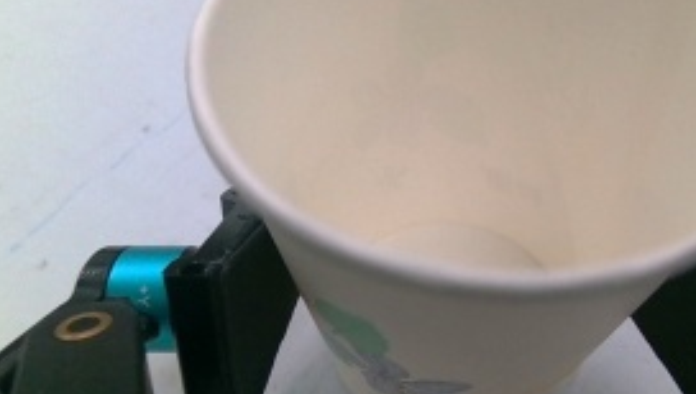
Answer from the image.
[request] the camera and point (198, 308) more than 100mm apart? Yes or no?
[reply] No
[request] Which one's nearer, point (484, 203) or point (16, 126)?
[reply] Point (484, 203), by the look of it.
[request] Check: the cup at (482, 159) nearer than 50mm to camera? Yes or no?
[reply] No
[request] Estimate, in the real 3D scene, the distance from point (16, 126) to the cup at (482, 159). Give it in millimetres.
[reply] About 149mm, straight-line.
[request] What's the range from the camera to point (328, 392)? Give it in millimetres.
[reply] It's 119mm away.
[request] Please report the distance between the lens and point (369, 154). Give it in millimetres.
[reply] 101mm.
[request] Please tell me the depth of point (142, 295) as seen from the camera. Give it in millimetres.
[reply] Point (142, 295) sits about 78mm away.
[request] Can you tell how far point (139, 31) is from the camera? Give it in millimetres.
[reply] 209mm.
